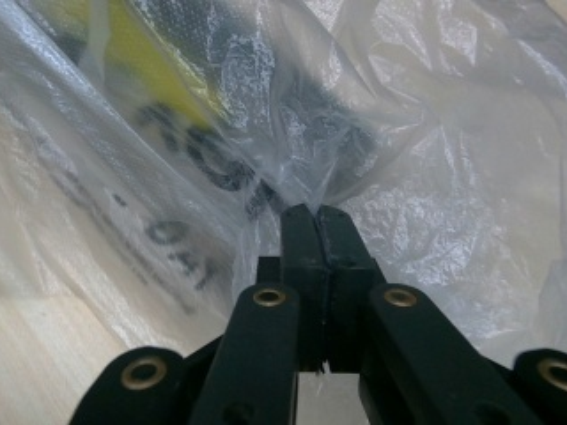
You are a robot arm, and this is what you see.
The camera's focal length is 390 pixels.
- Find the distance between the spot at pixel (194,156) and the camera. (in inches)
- 7 inches.
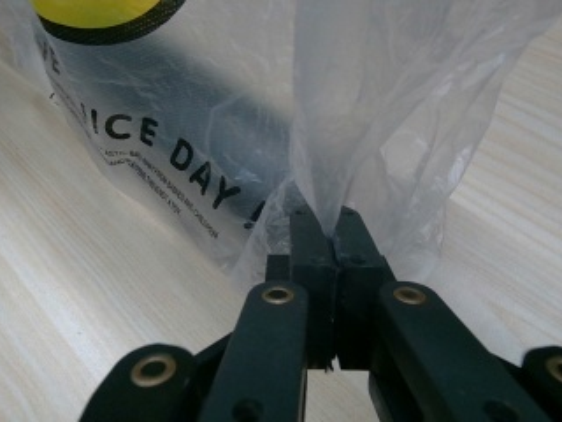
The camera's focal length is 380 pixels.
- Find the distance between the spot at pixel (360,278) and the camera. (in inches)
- 3 inches.
